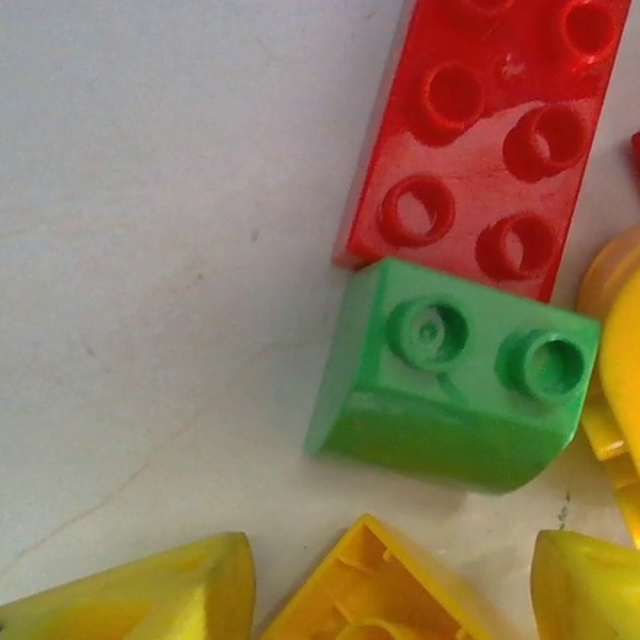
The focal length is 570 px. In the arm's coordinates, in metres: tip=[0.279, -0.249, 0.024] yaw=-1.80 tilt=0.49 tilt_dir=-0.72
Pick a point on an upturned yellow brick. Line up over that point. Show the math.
Upturned yellow brick: pixel (383, 633)
Where the gripper would land: (392, 561)
Offset right in the image ≈ -0.004 m
Offset up in the image ≈ -0.006 m
Image right, in the arm's axes = (cos(yaw), sin(yaw)) = (cos(-1.80), sin(-1.80)) = (-0.227, -0.974)
Image up, in the arm's axes = (-sin(yaw), cos(yaw)) = (0.974, -0.227)
Move = offset right × image right + offset up × image up = -0.004 × (-0.227, -0.974) + (-0.006) × (0.974, -0.227) = (-0.005, 0.005) m
Goal = tip + move = (0.279, -0.249) + (-0.005, 0.005) = (0.274, -0.244) m
Distance to move = √((-0.005)² + 0.005²) = 0.007 m
Lined up before the move (within 0.02 m)? 0.007 < 0.02, so yes
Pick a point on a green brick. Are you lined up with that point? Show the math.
Green brick: pixel (456, 378)
Where the gripper would land: (392, 561)
Offset right in the image ≈ 0.002 m
Offset up in the image ≈ 0.031 m
Image right, in the arm's axes = (cos(yaw), sin(yaw)) = (cos(-1.80), sin(-1.80)) = (-0.227, -0.974)
Image up, in the arm's axes = (-sin(yaw), cos(yaw)) = (0.974, -0.227)
Move = offset right × image right + offset up × image up = 0.002 × (-0.227, -0.974) + 0.031 × (0.974, -0.227) = (0.030, -0.009) m
Goal = tip + move = (0.279, -0.249) + (0.030, -0.009) = (0.309, -0.258) m
Distance to move = √(0.030² + (-0.009)²) = 0.031 m
Lined up (within 0.02 m)? 0.031 ≥ 0.02, so no
